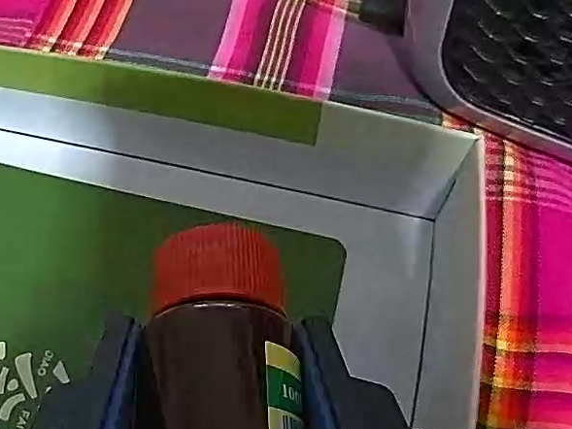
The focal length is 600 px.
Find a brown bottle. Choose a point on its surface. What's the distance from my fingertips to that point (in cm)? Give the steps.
Where the fingertips would meet: at (216, 349), depth ≈ 12.9 cm
Brown bottle: at (218, 394), depth ≈ 9.2 cm
Ahead = object depth − fingertip depth = 9.2 − 12.9 = -3.7 cm
Right of the fingertips ≈ 0.0 cm
Down from the fingertips ≈ -0.3 cm
Total distance = √(ahead² + right² + down²) = √((-3.7)² + 0.0² + (-0.3)²) = 3.7 cm
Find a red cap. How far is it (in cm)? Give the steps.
Location: (223, 259)
Edge pixels: (153, 268), (282, 268)
Span in pixels = 282 − 153 = 129 px
Actual span ≈ 2.5 cm
Depth = focal length × actual span / span in pixels = 600 × 2.5 / 129 = 11.6 cm
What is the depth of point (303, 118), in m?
0.13
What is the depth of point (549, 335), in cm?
12.9
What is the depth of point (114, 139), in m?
0.16
